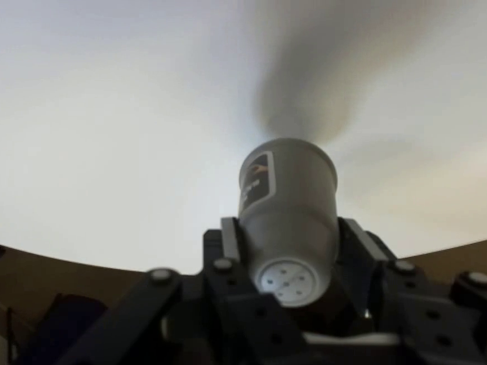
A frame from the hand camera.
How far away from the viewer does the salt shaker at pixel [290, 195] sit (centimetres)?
The salt shaker at pixel [290, 195] sits about 15.5 centimetres away.
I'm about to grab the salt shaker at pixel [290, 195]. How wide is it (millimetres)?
About 37 millimetres.
